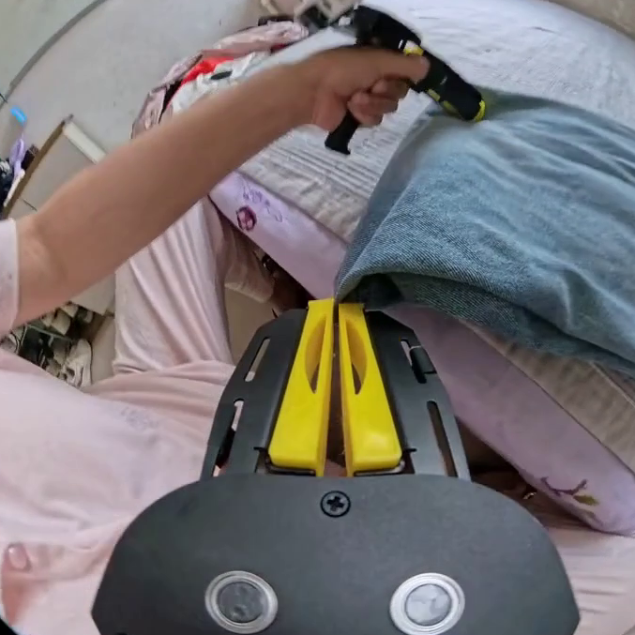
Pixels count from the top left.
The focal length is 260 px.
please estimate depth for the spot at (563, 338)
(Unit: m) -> 0.109m
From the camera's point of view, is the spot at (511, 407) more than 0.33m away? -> nope
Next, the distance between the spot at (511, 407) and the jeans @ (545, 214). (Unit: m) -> 0.126m
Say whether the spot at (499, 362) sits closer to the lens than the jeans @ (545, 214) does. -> nope
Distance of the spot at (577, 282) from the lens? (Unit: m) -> 0.098m
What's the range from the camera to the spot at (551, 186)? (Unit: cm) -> 11.3cm
